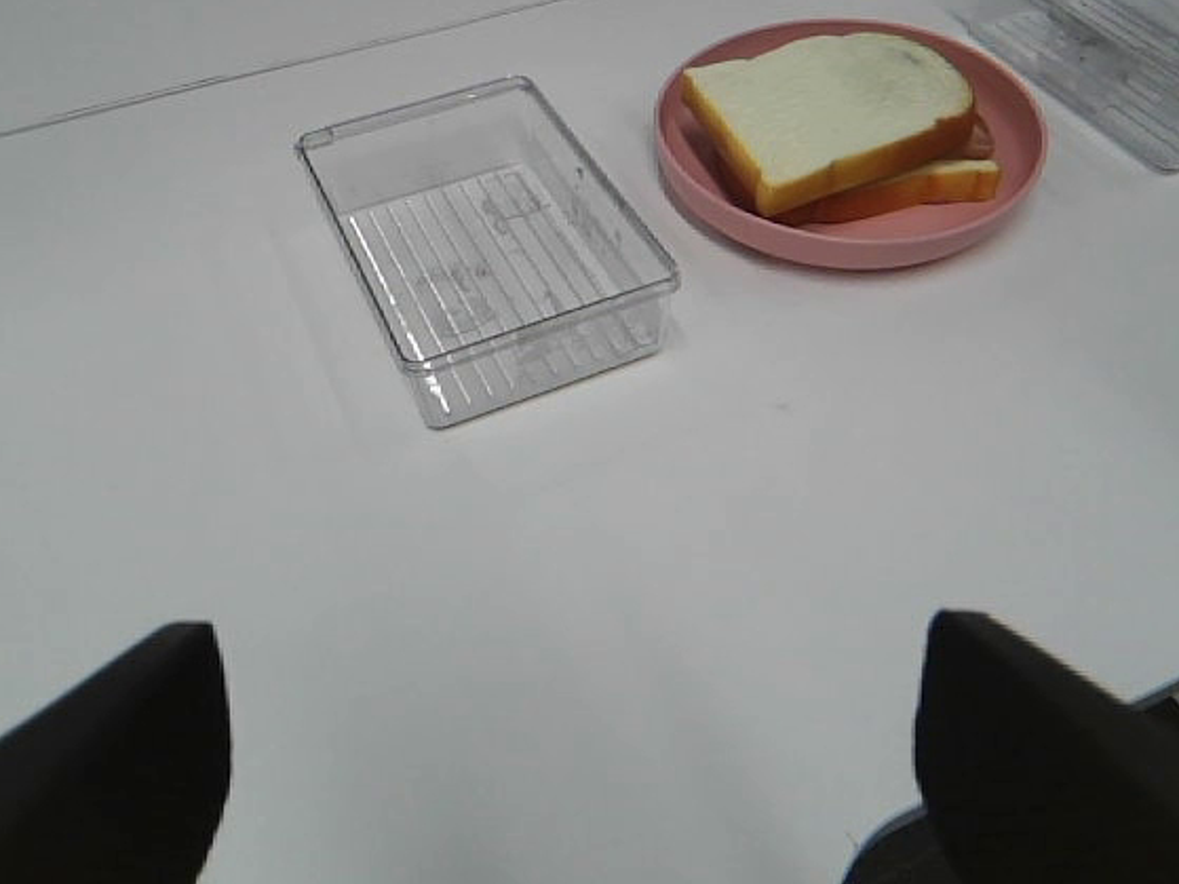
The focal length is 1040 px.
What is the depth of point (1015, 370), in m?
0.489
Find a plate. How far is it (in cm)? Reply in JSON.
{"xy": [914, 235], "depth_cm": 54.7}
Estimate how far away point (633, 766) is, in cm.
36.9
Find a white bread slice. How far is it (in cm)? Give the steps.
Pixel: (819, 114)
Endpoints: (718, 147), (949, 65)
Span in pixels = sqrt((949 - 718)^2 + (147 - 65)^2) = 245 px
True span: about 13.4 cm
Depth = focal length * true span / span in pixels = 1040 * 13.4 / 245 = 56.9 cm
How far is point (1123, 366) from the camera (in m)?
0.488
